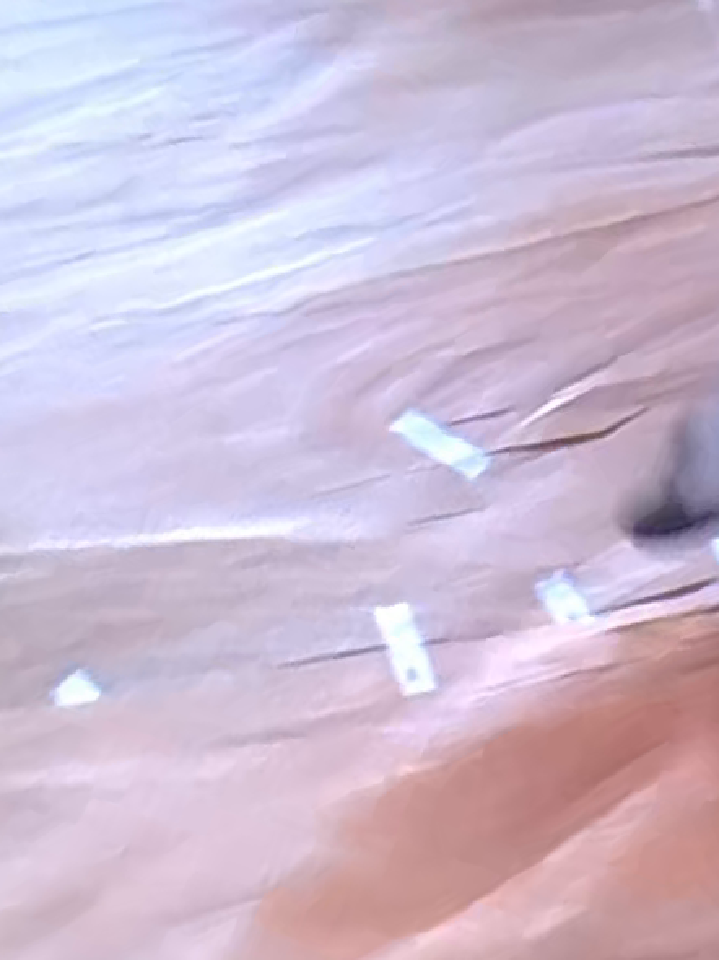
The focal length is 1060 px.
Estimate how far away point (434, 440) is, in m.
0.461
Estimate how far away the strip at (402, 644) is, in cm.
41.6
